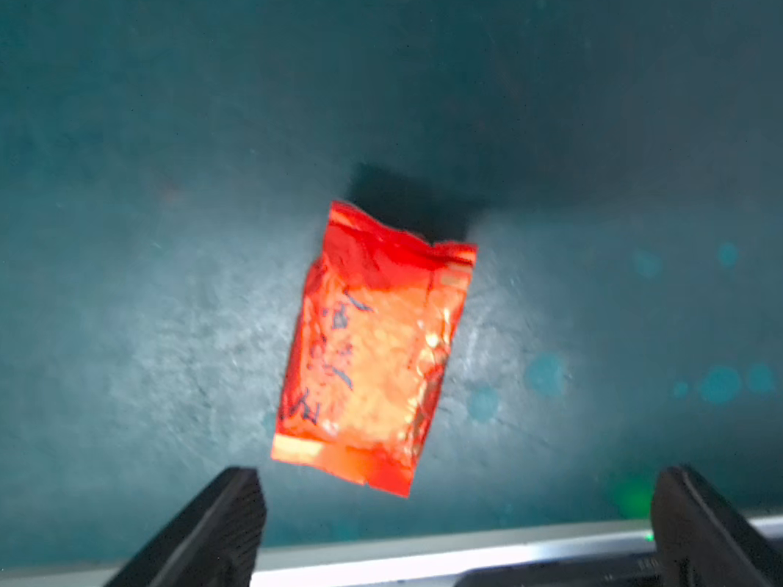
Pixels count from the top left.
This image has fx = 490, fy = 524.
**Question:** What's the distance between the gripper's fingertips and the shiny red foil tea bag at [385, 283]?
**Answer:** 0.087m from the fingertips.

